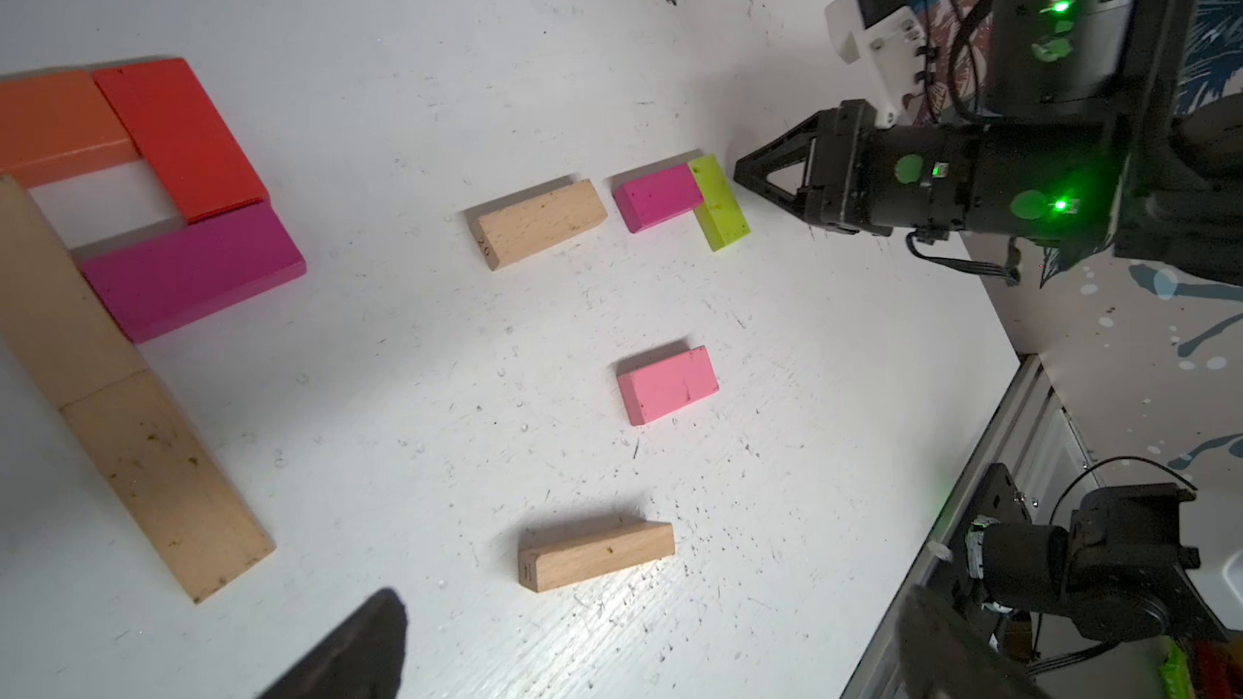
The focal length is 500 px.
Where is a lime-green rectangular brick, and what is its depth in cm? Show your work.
Pixel: (718, 213)
Edge pixels: (694, 159), (731, 242)
Size in pixels = √((731 − 694)² + (242 − 159)²) = 91 px
Physical size ≈ 6.0 cm
Depth = focal length × physical size ÷ size in pixels = 500 × 6.0 ÷ 91 = 33.0 cm
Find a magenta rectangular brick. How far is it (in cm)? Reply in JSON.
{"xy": [164, 282], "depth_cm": 18.3}
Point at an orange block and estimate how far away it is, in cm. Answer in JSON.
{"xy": [60, 115], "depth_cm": 17.8}
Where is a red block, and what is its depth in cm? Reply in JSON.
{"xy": [154, 93], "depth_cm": 19.4}
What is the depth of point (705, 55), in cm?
40.8
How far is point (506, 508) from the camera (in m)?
0.243
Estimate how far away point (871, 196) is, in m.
0.304
